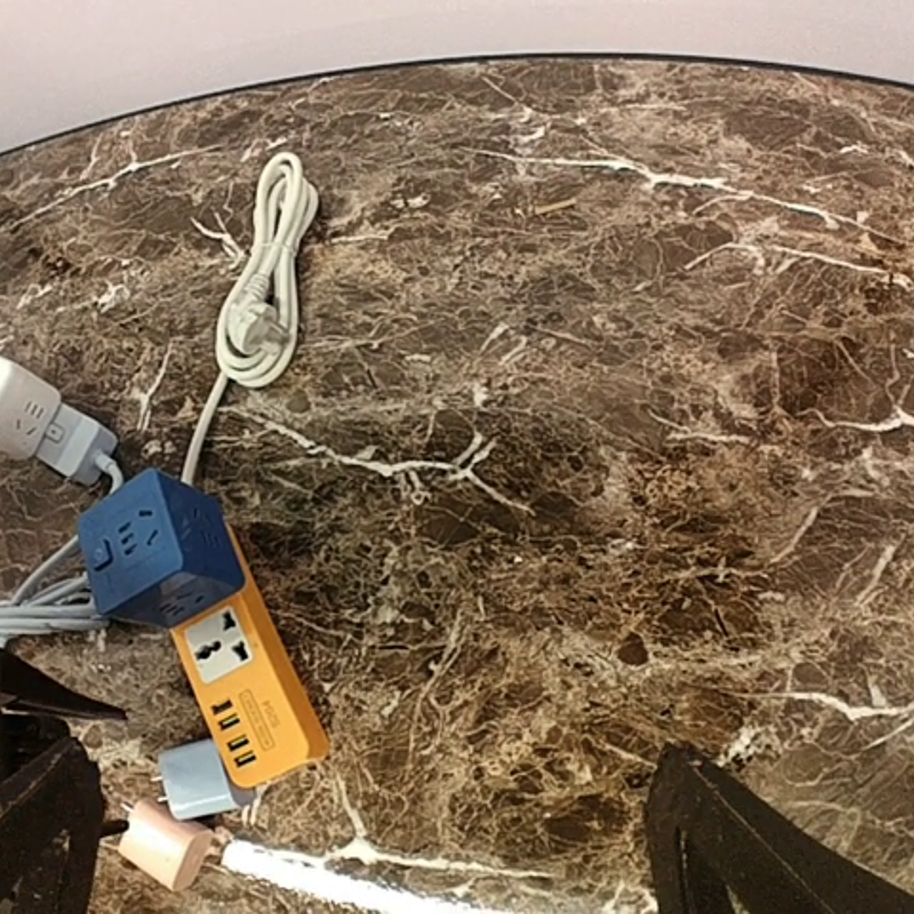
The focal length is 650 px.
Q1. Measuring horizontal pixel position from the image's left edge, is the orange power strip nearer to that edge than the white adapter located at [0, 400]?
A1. no

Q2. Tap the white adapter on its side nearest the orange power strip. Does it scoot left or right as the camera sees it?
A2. left

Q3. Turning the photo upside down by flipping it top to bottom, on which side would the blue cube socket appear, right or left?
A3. left

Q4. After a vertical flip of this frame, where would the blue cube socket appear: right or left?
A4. left

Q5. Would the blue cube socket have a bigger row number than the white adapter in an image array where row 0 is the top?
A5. yes

